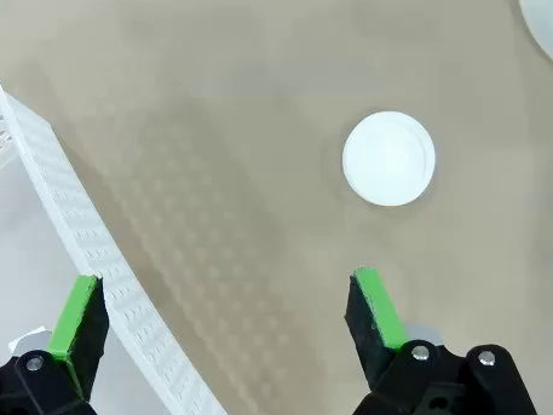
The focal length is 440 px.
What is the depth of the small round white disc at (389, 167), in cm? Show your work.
Physical span ≈ 5.5 cm
Edges: (389, 111), (389, 206)
Apparent span = 206 - 111 = 95 px
Depth = focal length × physical span / apparent span = 440 × 5.5 / 95 = 25.5 cm
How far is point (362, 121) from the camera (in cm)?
24.4
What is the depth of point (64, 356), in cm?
9.6
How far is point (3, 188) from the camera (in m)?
0.265
